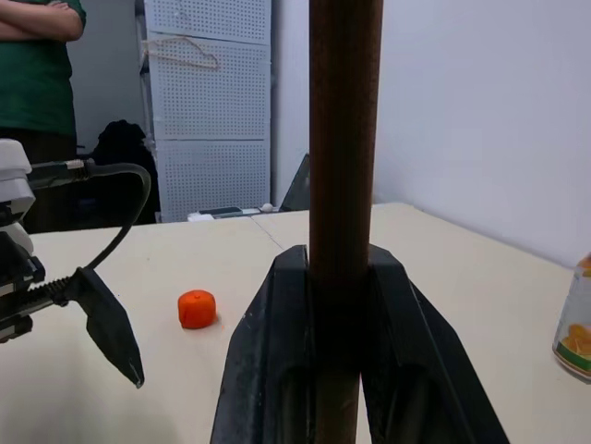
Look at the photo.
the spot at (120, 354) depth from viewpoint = 18 centimetres
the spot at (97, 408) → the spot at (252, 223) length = 48 centimetres
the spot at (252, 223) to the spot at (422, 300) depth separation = 66 centimetres
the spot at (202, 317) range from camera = 38 centimetres
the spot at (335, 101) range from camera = 6 centimetres
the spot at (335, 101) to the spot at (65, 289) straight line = 22 centimetres
